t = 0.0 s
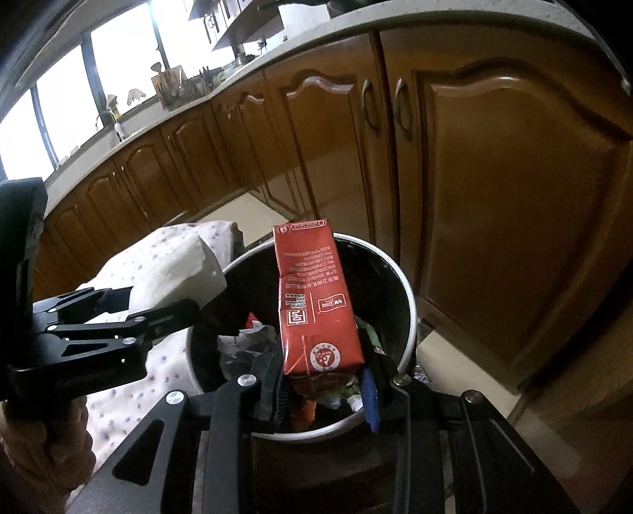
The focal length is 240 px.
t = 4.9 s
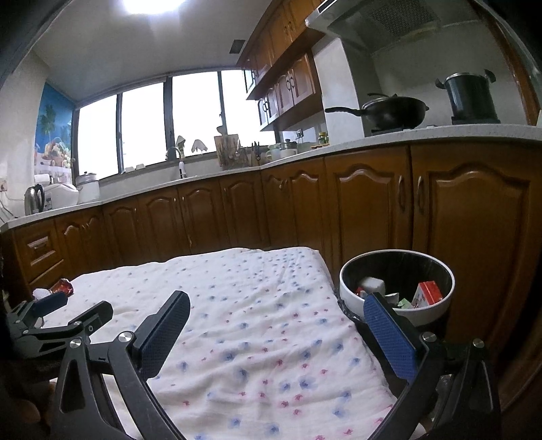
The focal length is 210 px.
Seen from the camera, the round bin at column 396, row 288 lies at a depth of 37 cm.
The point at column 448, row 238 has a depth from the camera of 44 cm.
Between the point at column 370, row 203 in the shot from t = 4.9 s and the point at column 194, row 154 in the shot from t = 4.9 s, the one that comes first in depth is the point at column 370, row 203 in the shot from t = 4.9 s.
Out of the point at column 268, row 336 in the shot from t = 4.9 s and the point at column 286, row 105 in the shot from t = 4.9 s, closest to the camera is the point at column 268, row 336 in the shot from t = 4.9 s.
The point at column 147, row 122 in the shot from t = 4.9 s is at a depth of 186 cm.
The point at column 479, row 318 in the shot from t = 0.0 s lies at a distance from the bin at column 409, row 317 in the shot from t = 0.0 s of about 41 cm.
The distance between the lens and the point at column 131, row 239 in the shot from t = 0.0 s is 127 cm.
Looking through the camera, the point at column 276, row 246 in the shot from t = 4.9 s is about 179 cm away.
